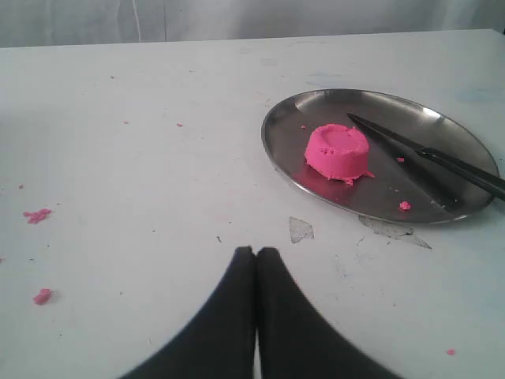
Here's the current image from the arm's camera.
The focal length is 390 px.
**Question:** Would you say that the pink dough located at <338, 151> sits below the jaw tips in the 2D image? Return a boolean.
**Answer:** False

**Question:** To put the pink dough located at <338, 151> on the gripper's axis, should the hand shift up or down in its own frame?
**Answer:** Down

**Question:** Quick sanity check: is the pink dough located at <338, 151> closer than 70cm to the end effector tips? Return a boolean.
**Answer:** True

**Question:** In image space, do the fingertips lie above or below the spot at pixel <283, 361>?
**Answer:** Above

